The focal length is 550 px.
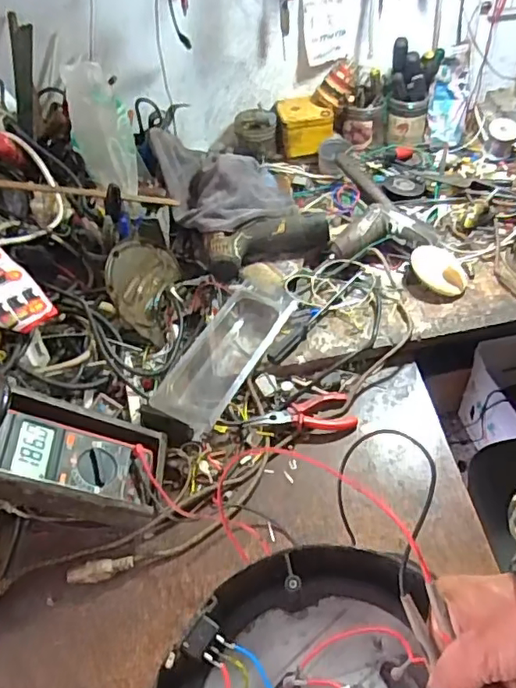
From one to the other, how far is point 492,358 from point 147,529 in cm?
106.2

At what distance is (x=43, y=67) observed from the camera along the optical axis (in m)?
0.999

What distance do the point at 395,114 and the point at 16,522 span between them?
0.925m

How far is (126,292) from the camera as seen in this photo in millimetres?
820

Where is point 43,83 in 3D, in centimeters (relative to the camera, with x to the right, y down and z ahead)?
(-36.2, -44.6, 102.6)

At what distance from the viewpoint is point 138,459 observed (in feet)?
2.116

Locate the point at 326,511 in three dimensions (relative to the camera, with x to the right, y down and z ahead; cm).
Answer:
(8.6, 20.3, 65.3)

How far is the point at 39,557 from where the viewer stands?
2.080 ft

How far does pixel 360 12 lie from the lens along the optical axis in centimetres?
100.6

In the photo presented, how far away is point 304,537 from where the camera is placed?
62.6 centimetres

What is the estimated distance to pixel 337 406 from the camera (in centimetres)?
73.2

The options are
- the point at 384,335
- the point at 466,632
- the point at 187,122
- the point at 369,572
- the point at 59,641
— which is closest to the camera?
the point at 466,632

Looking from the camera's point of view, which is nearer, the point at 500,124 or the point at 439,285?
the point at 439,285

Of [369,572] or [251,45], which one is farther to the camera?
[251,45]

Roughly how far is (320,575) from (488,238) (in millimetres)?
656

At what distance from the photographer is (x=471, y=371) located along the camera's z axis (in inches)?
55.72

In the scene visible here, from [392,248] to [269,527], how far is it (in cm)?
47.2

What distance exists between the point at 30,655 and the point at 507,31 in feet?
4.053

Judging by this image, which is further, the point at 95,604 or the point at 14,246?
the point at 14,246

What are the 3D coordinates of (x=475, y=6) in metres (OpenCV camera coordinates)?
(0.411, -0.626, 1.027)

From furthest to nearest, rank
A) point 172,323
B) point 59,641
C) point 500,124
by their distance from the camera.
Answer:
point 500,124 → point 172,323 → point 59,641

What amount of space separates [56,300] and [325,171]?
545mm

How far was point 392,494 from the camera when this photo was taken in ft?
2.132
